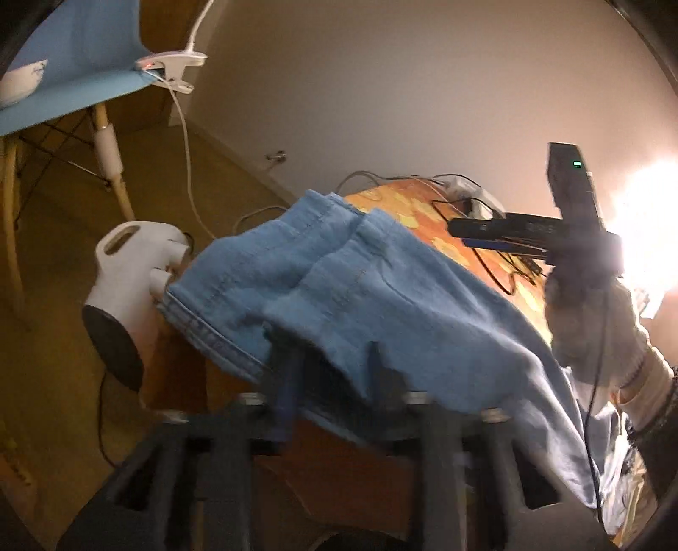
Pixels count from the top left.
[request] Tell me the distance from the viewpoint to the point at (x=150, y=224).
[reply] 11.1 in
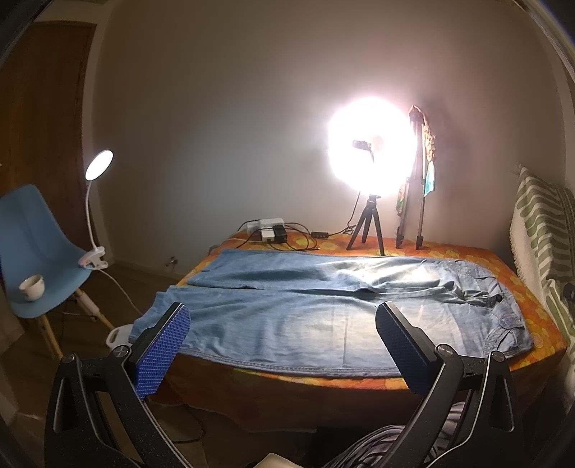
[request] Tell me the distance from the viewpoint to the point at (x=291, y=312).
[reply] 16.6 in
